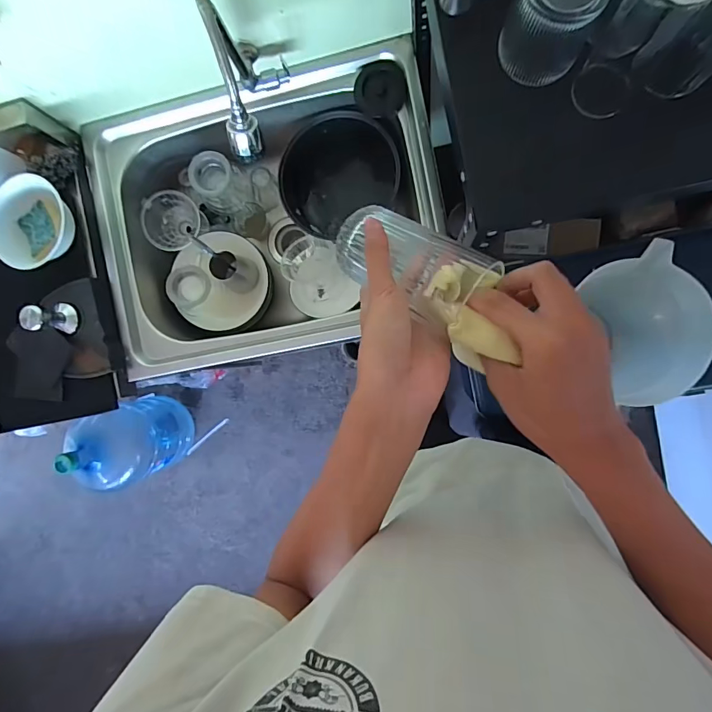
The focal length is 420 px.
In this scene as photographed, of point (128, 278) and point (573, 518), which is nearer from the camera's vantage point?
point (573, 518)

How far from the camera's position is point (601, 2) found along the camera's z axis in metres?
0.39

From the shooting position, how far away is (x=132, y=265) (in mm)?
827

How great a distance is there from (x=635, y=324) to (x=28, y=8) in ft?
3.22

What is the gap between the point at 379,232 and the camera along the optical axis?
0.33m

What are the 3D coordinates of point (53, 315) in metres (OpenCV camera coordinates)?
(-0.548, -0.073, 0.764)

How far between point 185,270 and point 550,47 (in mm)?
665

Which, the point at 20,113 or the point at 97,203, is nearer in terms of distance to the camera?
the point at 20,113

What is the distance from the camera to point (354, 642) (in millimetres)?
243

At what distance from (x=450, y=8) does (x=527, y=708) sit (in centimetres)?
62.1

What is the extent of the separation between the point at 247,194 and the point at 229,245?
0.14 meters

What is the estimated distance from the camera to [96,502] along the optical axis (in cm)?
173.5

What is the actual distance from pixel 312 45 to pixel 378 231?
54.5cm

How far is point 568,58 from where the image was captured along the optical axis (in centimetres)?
46.2

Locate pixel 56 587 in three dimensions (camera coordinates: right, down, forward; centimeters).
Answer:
(-134.3, 103.9, 189.4)

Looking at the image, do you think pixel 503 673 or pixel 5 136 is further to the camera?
pixel 5 136

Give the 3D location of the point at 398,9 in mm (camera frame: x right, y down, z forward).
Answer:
(65, -536, 654)

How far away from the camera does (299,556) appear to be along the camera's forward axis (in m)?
0.38

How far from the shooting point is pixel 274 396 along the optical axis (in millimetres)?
1630

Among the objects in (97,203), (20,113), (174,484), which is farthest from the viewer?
(174,484)

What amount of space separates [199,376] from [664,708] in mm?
1478

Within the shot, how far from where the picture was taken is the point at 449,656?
229 millimetres

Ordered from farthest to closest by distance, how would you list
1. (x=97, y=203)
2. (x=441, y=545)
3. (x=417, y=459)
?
1. (x=97, y=203)
2. (x=417, y=459)
3. (x=441, y=545)
